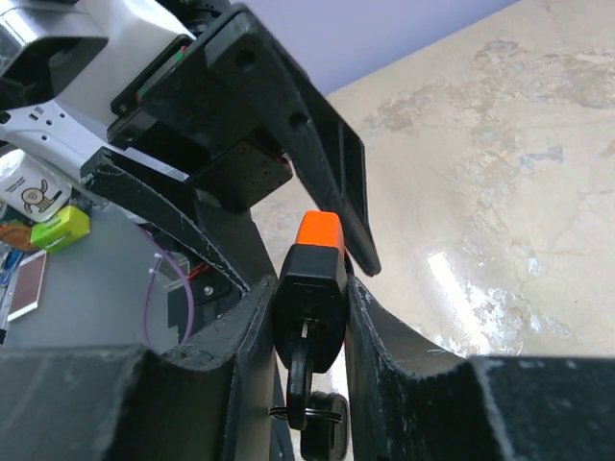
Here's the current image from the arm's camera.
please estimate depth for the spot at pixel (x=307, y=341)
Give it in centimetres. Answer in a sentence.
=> I'd say 10.8 centimetres.
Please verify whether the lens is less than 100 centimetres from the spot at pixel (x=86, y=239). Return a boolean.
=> True
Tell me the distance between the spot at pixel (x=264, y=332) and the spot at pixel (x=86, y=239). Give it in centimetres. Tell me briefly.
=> About 85.4 centimetres apart.
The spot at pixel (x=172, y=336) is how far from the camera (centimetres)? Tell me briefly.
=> 58.1 centimetres or so.
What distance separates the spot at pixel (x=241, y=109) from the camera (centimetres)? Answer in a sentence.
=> I'd say 16.2 centimetres.
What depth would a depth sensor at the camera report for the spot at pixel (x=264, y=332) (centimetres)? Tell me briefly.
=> 8.7 centimetres or so.
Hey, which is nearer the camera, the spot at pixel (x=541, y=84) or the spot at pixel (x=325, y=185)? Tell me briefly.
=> the spot at pixel (x=325, y=185)
